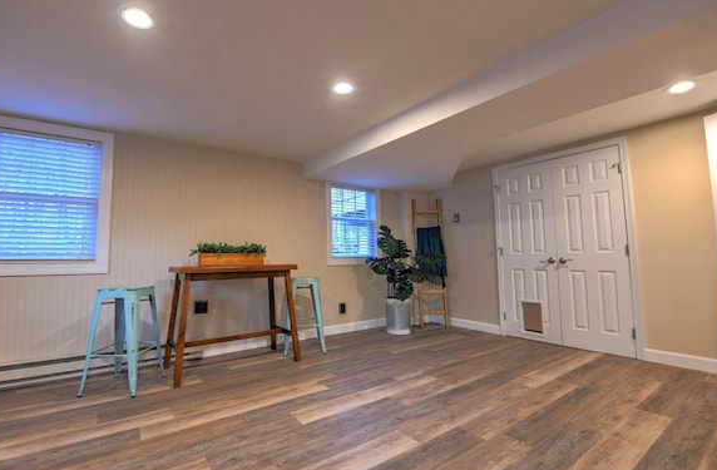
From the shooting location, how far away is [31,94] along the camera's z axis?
215 cm

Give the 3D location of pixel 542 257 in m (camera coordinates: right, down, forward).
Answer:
(1.99, 0.25, 3.64)

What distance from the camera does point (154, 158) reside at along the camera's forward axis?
9.74 feet

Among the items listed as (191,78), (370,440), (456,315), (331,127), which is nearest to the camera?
(370,440)

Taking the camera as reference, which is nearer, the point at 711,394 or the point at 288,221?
the point at 711,394

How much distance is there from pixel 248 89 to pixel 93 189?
168 cm

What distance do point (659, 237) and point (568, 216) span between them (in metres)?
0.72

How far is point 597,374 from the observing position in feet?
8.46

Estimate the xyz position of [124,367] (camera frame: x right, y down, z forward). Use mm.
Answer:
(-1985, 1127, 2690)

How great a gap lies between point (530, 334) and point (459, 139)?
7.75ft

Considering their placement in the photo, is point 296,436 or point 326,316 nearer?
point 296,436

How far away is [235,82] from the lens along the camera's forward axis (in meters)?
2.11

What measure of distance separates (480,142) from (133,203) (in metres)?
3.07

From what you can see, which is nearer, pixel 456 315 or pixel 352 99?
pixel 352 99

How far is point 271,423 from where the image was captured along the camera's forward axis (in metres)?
1.78

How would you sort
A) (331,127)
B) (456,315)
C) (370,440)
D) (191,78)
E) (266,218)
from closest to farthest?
(370,440) < (191,78) < (331,127) < (266,218) < (456,315)

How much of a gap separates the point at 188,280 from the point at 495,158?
3.47 m

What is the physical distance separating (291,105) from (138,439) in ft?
7.41

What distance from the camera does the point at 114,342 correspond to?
8.28ft

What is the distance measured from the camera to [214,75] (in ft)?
6.65

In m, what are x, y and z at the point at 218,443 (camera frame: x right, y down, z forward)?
(-0.69, 1.03, 1.58)

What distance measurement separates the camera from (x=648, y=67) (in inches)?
69.9

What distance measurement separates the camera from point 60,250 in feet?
8.37
